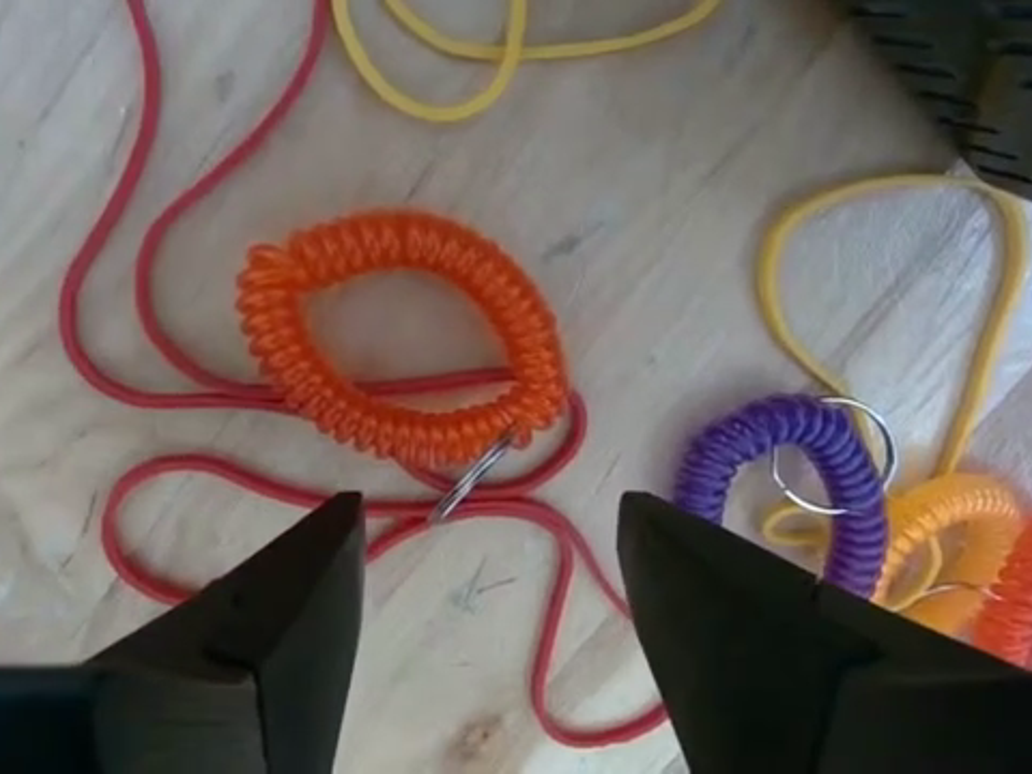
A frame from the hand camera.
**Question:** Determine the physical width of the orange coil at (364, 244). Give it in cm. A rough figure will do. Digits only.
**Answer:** 5

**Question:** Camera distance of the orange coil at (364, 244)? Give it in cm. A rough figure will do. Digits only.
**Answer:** 11

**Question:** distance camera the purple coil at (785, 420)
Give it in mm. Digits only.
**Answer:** 137

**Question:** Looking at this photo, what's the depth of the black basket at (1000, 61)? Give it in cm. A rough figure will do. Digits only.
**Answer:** 9

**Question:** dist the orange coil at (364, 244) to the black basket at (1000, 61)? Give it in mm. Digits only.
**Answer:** 91

